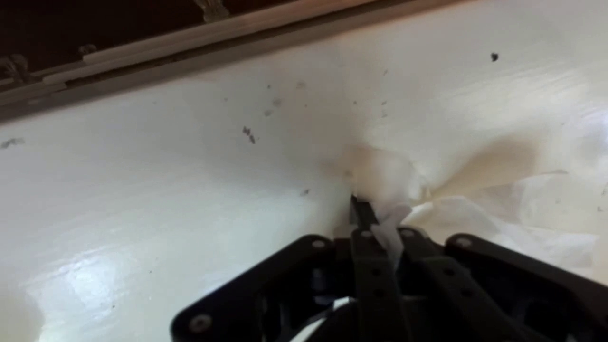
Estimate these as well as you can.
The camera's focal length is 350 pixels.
> Give the depth of the spot at pixel (523, 162) relative to the camera. Report lengths in inches.
7.5
> Of the spot at pixel (535, 236) and the spot at pixel (48, 155), which lies nearer to the camera?
spot at pixel (48, 155)
> What's the camera's distance to the spot at pixel (56, 323), in inches?
6.5
> How far apart, point to point, are the spot at pixel (156, 282) and the spot at pixel (523, 162), in inches?
7.9
> How distant is the spot at pixel (48, 155) from the spot at pixel (455, 208), in inches?
7.4
> Does the camera see the spot at pixel (455, 208) at a greater distance than the spot at pixel (201, 223)?
Yes
> What's the z-distance of the spot at pixel (156, 282) from the camera, in inches?
6.6
> Give the 3D distance separating the spot at pixel (56, 323) and the spot at pixel (201, 223). Report lengths in inches.
3.3
